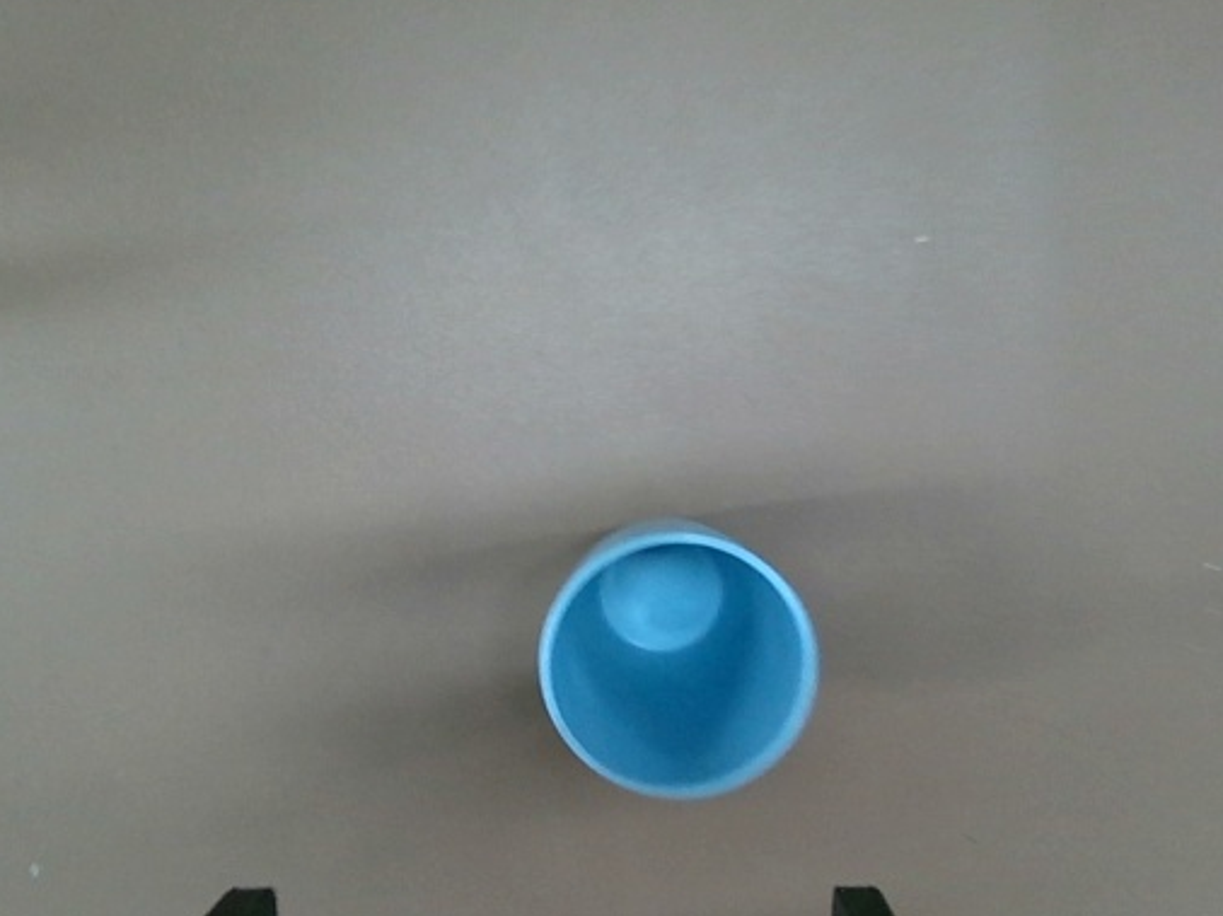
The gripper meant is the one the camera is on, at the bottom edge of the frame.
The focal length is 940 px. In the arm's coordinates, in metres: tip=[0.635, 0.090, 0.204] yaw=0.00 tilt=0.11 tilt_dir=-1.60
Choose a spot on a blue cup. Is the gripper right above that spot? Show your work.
Blue cup: at (675, 641)
Going straight down, the gripper lands at: (589, 626)
Gap right in the picture ≈ 0.033 m
Gap up in the picture ≈ -0.015 m
Picture right, in the arm's axes = (cos(yaw), sin(yaw)) = (cos(0.00), sin(0.00)) = (1.000, 0.000)
Picture up, in the arm's axes = (-sin(yaw), cos(yaw)) = (0.000, 1.000)
Move = gap right × picture right + gap up × picture up = 0.033 × (1.000, 0.000) + (-0.015) × (0.000, 1.000) = (0.033, -0.015) m
Goal = tip + move = (0.635, 0.090) + (0.033, -0.015) = (0.668, 0.075) m
Length of the move = √(0.033² + (-0.015)²) = 0.036 m
Lined up (within 0.02 m)? 0.036 ≥ 0.02, so no
